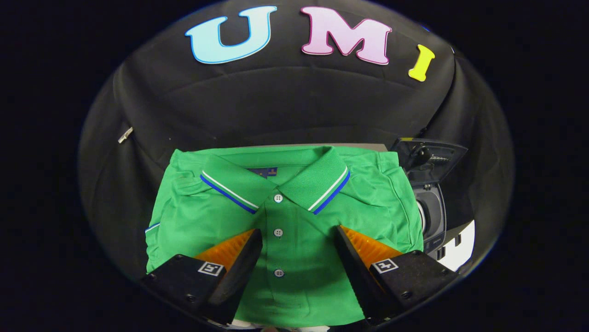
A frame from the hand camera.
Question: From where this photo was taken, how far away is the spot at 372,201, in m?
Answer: 0.160 metres

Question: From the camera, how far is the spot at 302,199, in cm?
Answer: 15.7 centimetres

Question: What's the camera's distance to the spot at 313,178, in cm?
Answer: 16.5 centimetres

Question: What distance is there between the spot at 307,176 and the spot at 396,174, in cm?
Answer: 12.7 centimetres

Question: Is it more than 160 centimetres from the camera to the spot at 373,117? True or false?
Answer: false

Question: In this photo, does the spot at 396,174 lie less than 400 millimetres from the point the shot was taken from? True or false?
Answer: true

